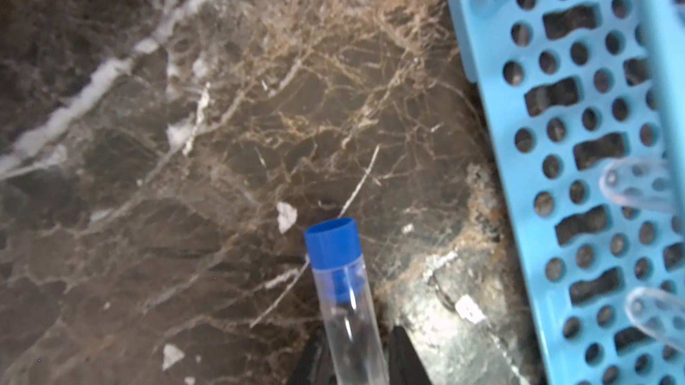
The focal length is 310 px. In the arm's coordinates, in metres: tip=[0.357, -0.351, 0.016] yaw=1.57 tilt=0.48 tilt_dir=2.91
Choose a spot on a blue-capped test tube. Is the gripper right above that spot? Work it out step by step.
Blue-capped test tube: at (342, 298)
Where the gripper would land: (355, 345)
Gap right in the picture ≈ -0.004 m
Gap up in the picture ≈ 0.016 m
Picture right, in the arm's axes = (cos(yaw), sin(yaw)) = (cos(1.57), sin(1.57)) = (0.001, 1.000)
Picture up, in the arm's axes = (-sin(yaw), cos(yaw)) = (-1.000, 0.001)
Move = gap right · picture right + gap up · picture up = -0.004 · (0.001, 1.000) + 0.016 · (-1.000, 0.001) = (-0.016, -0.004) m
Target = tip + move = (0.357, -0.351) + (-0.016, -0.004) = (0.341, -0.355) m
Distance to move = √((-0.016)² + (-0.004)²) = 0.016 m
Lined up (within 0.02 m)? 0.016 < 0.02, so yes
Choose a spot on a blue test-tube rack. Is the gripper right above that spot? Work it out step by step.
Blue test-tube rack: at (595, 179)
Where the gripper would land: (355, 345)
Gap right in the picture ≈ 0.077 m
Gap up in the picture ≈ 0.047 m
Picture right, in the arm's axes = (cos(yaw), sin(yaw)) = (cos(1.57), sin(1.57)) = (0.001, 1.000)
Picture up, in the arm's axes = (-sin(yaw), cos(yaw)) = (-1.000, 0.001)
Move = gap right · picture right + gap up · picture up = 0.077 · (0.001, 1.000) + 0.047 · (-1.000, 0.001) = (-0.047, 0.077) m
Target = tip + move = (0.357, -0.351) + (-0.047, 0.077) = (0.310, -0.274) m
Distance to move = √((-0.047)² + 0.077²) = 0.090 m
Lined up (within 0.02 m)? 0.090 ≥ 0.02, so no
